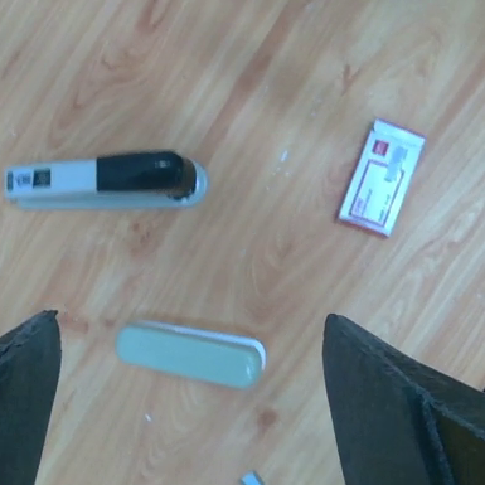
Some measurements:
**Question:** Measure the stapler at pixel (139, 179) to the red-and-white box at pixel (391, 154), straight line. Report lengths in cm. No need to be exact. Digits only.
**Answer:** 18

